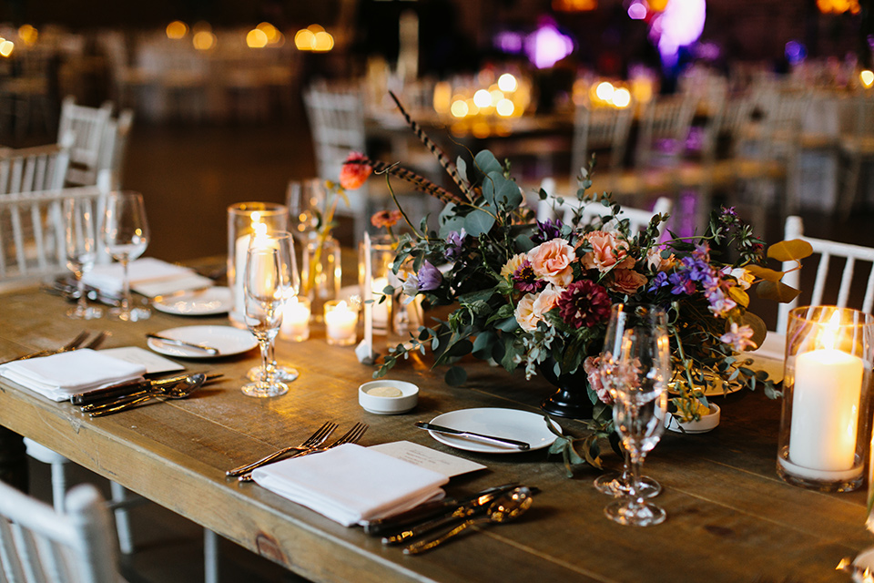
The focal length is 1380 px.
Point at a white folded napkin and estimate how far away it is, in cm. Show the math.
Position in the image: (352, 484)
Edge pixels: (252, 476), (442, 489)
Size in pixels = sqrt((442 - 252)^2 + (489 - 476)^2) = 190 px
Physical size: about 19.9 cm
Depth = focal length * physical size / size in pixels = 1380 * 19.9 / 190 = 144.5 cm
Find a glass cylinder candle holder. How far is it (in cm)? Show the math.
Position in the image: (239, 244)
Edge pixels: (231, 322), (259, 202)
Size in pixels = sqrt((259 - 231)^2 + (322 - 202)^2) = 123 px
Physical size: about 19.0 cm
Depth = focal length * physical size / size in pixels = 1380 * 19.0 / 123 = 213.2 cm
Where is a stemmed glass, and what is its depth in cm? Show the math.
Position in the image: (637, 397)
Edge pixels: (635, 525), (637, 304)
Size in pixels = sqrt((637 - 635)^2 + (525 - 304)^2) = 221 px
Physical size: about 22.4 cm
Depth = focal length * physical size / size in pixels = 1380 * 22.4 / 221 = 139.9 cm
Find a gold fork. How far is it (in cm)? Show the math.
Position in the image: (340, 441)
Edge pixels: (239, 480), (368, 426)
Size in pixels = sqrt((368 - 239)^2 + (480 - 426)^2) = 140 px
Physical size: about 16.2 cm
Depth = focal length * physical size / size in pixels = 1380 * 16.2 / 140 = 159.7 cm
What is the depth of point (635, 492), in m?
1.462
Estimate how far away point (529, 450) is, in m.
1.575
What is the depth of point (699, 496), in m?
1.488
